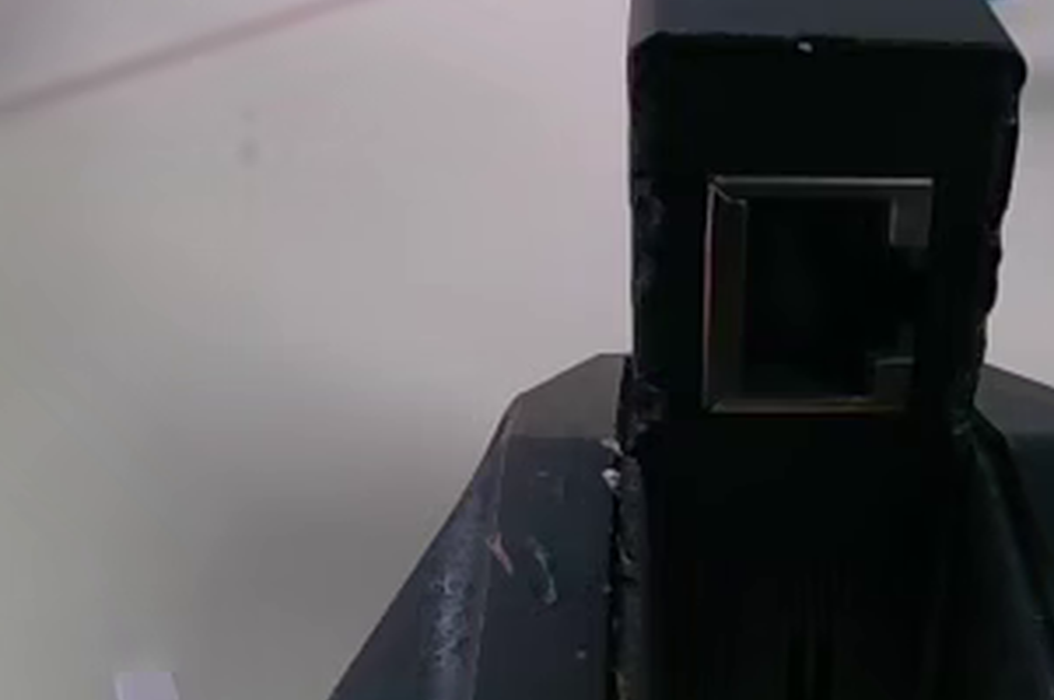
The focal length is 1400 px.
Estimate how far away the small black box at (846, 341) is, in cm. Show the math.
Real size: about 1.9 cm
Edge pixels: (636, 340), (982, 343)
Apparent size = sqrt((982 - 636)^2 + (343 - 340)^2) = 346 px
Depth = focal length * real size / apparent size = 1400 * 1.9 / 346 = 7.7 cm
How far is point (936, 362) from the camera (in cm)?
7.7
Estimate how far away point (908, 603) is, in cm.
8.0
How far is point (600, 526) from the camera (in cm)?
7.2
